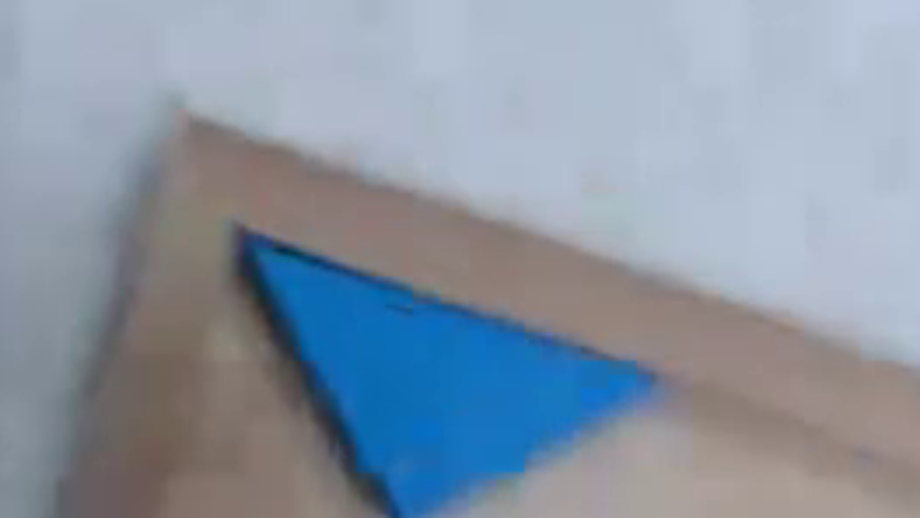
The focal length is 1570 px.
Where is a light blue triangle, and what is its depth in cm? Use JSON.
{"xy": [435, 390], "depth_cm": 17.5}
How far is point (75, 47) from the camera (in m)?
0.175
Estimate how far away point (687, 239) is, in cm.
18.2
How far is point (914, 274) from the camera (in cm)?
18.5
